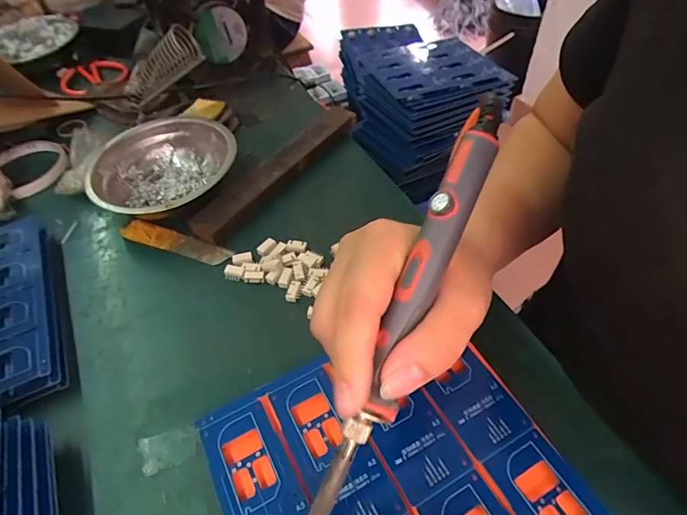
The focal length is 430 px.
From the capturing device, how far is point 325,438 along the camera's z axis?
0.763ft

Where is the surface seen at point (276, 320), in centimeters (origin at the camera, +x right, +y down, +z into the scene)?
(-4.8, 4.5, 31.0)

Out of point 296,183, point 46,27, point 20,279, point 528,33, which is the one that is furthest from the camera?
point 528,33

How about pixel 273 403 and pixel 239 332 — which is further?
pixel 239 332

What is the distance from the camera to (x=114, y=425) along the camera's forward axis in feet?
0.88

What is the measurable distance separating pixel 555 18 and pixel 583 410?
5.245ft

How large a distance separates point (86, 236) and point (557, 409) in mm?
388

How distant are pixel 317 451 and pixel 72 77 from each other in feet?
1.87

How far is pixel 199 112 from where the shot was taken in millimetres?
476

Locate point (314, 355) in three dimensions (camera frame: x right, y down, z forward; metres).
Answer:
(-0.020, 0.066, 0.294)

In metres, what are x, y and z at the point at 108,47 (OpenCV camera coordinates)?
(-0.336, -0.300, 0.621)

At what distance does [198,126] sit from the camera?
0.42 m

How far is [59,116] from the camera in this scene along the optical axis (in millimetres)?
484

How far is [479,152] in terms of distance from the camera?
0.19m

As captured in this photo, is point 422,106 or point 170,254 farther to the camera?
point 422,106

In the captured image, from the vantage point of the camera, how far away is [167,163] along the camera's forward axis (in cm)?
42.7

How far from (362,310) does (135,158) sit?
334 mm

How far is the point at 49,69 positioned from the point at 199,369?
0.51 m

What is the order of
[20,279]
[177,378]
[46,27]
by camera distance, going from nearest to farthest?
[177,378] < [20,279] < [46,27]

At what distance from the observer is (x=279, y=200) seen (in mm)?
386

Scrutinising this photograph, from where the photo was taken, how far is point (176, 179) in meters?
0.41

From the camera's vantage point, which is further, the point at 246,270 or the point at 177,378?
the point at 246,270

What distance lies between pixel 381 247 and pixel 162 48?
0.34m
